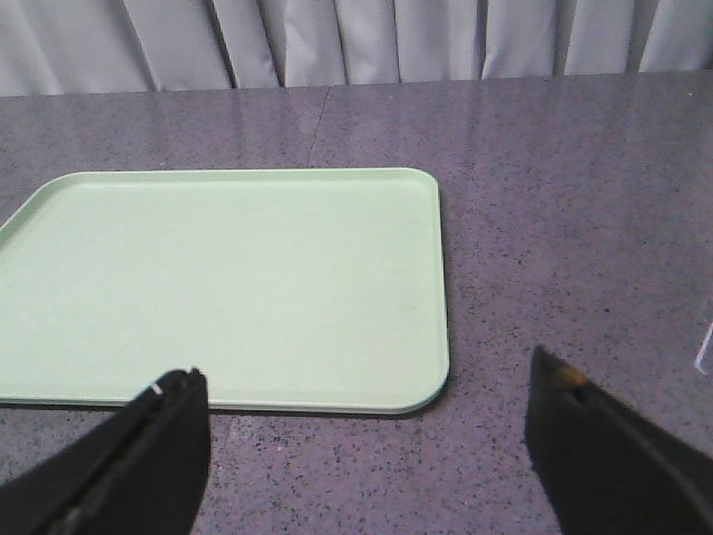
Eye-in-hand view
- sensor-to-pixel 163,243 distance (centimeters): 45.7
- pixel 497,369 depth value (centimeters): 33.9
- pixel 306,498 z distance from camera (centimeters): 28.4
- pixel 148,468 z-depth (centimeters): 8.8
